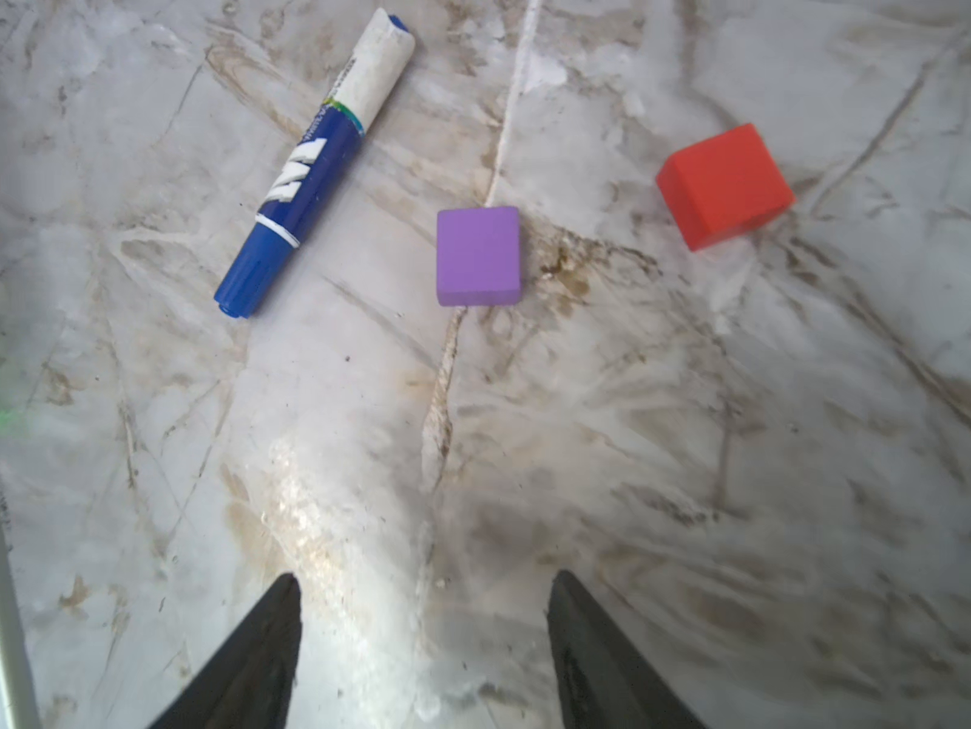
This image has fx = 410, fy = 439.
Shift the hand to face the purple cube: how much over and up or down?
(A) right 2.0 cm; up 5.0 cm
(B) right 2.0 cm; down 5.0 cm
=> (A) right 2.0 cm; up 5.0 cm
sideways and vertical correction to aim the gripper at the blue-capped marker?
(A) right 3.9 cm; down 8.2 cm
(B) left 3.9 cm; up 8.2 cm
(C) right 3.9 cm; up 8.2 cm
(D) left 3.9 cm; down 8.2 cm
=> (B) left 3.9 cm; up 8.2 cm
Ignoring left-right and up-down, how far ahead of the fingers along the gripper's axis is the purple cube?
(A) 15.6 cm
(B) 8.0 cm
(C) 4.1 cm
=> (B) 8.0 cm
